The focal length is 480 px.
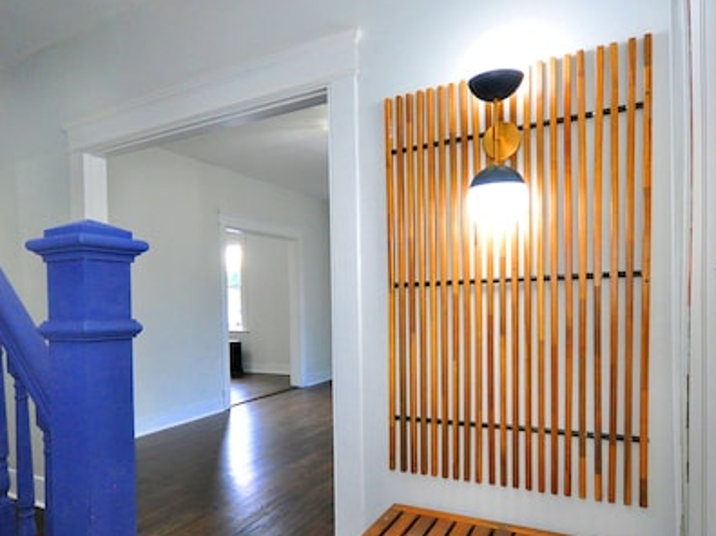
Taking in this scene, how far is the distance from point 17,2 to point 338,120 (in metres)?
2.01

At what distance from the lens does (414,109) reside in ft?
6.44

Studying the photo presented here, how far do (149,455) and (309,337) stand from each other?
11.8ft

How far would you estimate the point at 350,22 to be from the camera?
213 cm

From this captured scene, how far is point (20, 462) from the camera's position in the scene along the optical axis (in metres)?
1.23

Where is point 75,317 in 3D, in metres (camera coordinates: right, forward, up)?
(-0.54, 0.89, -0.10)

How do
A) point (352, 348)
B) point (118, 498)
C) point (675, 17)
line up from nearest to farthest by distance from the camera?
point (118, 498), point (675, 17), point (352, 348)

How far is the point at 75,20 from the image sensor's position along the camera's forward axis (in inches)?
111

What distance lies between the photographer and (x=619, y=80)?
168 cm

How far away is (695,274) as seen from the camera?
1.35m

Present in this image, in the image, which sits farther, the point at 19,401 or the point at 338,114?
the point at 338,114

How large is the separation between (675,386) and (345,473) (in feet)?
4.06

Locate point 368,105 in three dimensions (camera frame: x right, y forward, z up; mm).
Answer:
(35, 2076, 662)

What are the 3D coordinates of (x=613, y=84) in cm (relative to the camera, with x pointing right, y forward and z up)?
(81, 166, 58)

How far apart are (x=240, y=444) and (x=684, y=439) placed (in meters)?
3.59

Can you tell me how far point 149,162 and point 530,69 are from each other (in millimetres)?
4068

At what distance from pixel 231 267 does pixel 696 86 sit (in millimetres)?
8403

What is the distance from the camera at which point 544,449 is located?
5.55 feet

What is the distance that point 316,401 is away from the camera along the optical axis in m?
6.04

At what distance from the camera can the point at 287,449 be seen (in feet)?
13.2

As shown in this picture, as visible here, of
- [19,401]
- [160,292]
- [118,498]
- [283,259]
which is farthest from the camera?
[283,259]

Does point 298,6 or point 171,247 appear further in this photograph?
point 171,247

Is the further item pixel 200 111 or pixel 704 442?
pixel 200 111
